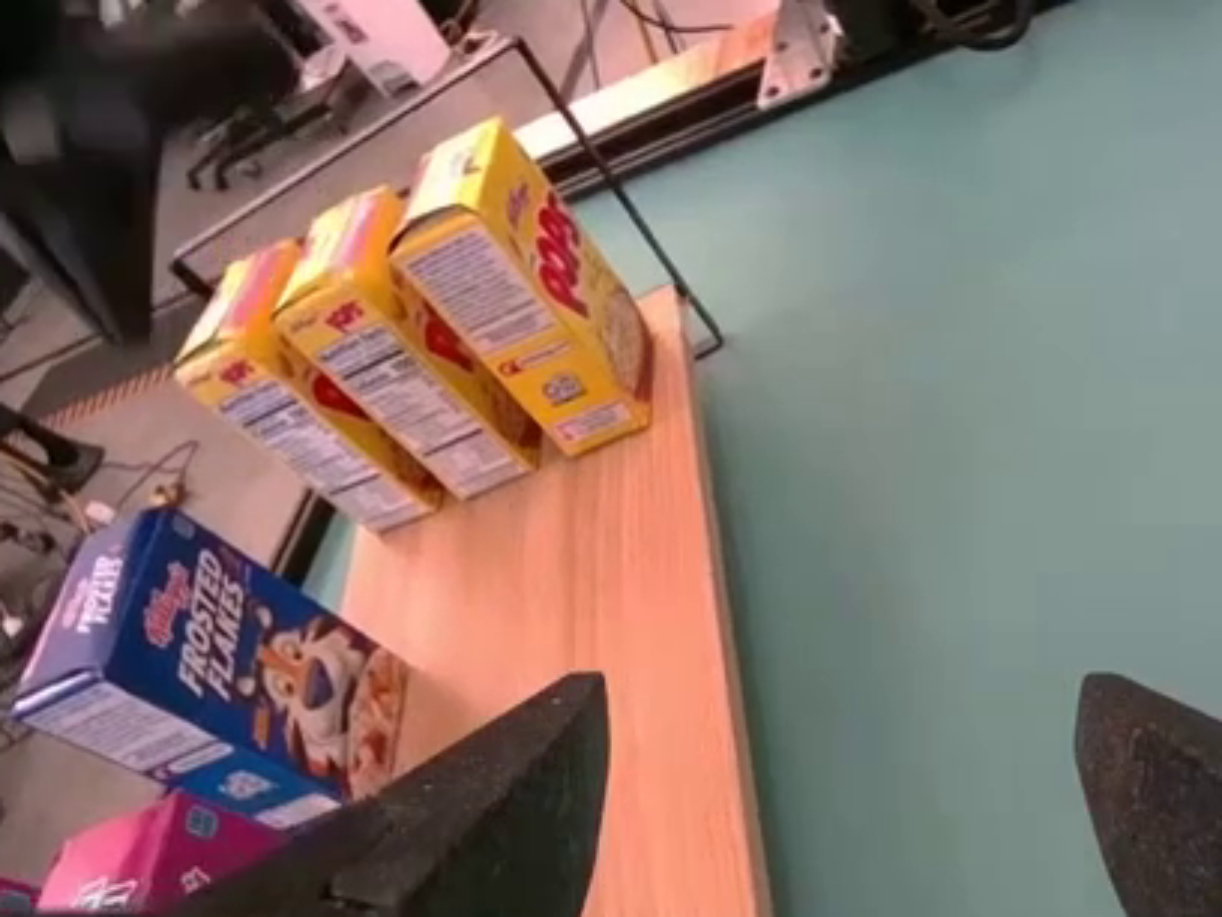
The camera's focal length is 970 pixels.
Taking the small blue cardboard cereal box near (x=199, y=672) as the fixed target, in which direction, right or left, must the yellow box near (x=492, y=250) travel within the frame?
left
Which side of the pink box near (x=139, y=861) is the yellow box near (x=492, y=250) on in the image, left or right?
right
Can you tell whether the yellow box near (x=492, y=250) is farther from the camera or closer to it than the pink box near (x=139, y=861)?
farther
